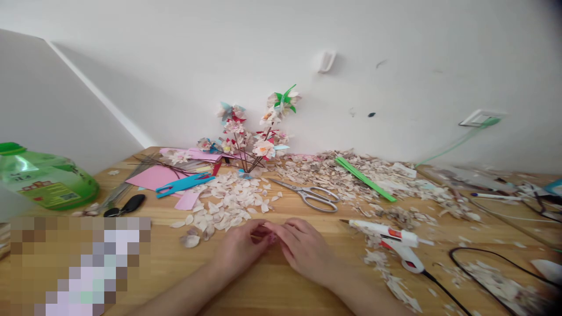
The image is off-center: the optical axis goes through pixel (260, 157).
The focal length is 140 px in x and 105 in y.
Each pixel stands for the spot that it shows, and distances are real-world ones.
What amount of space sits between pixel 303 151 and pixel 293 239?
1.593ft

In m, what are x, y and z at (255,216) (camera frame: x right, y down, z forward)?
(-0.013, 0.188, 0.337)

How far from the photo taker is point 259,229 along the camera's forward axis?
0.889 feet

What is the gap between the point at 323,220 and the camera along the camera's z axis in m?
0.34

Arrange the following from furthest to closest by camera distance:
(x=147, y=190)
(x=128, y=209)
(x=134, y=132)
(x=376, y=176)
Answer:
(x=134, y=132) → (x=376, y=176) → (x=147, y=190) → (x=128, y=209)

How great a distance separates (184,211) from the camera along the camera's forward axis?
1.102ft

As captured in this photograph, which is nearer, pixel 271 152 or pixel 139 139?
pixel 271 152

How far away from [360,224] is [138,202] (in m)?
0.52

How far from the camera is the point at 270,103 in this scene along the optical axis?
0.45m

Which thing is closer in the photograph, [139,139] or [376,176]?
[376,176]

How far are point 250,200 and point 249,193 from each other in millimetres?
32

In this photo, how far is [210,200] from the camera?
0.37 meters

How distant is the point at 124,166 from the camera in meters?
0.47

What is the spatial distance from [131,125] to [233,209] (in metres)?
0.60

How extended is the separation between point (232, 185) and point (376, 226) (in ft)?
1.17

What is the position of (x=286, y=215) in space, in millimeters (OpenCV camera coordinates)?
(64, 189, 345)

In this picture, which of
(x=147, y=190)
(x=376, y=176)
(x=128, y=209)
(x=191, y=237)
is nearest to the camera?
(x=191, y=237)

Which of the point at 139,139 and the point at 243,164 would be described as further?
the point at 139,139

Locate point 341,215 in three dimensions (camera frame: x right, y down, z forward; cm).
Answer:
(20.8, 19.9, 36.1)

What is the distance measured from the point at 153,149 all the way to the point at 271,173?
20.34 inches

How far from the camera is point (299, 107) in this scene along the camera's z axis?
0.48m

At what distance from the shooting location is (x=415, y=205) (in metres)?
0.42

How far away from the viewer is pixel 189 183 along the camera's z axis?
406 millimetres
